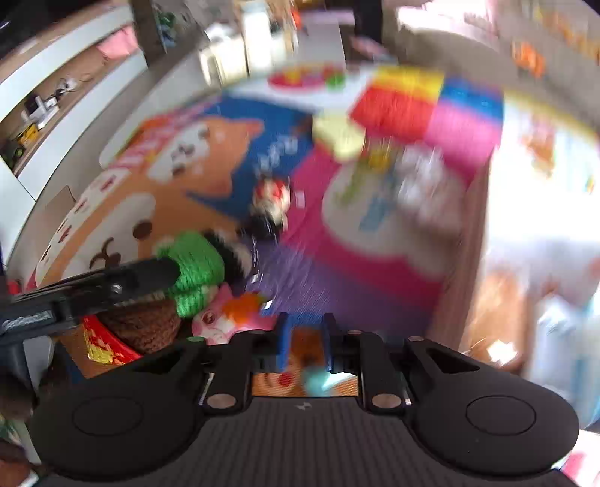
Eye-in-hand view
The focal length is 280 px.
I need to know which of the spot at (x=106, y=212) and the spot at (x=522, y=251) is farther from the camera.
the spot at (x=106, y=212)
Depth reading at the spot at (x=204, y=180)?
0.256 m
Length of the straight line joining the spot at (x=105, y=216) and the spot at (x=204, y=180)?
0.120 m
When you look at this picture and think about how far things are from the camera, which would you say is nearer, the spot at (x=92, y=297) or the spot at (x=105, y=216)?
the spot at (x=92, y=297)
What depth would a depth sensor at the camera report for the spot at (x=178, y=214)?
0.236 m
